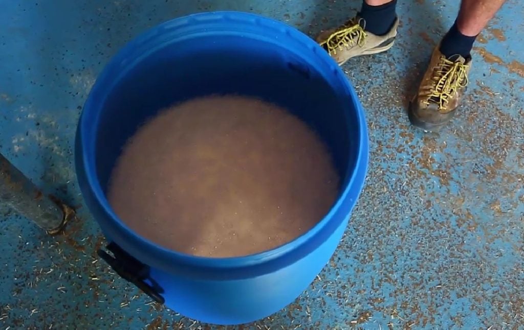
Looking through the camera, the black sock near (456, 43) is about 1.7 metres away.
The z-distance from the camera to the spot at (134, 184) is 1.5 metres.
The image puts the hiking boot near (439, 91) at a depth of 1.7 metres.
Ranking the spot at (196, 240) and the barrel rim near (197, 262) by depth, the farther comes out as the spot at (196, 240).
Seen from the camera, the spot at (52, 171) lies further off than the spot at (323, 233) by about 0.4 metres.
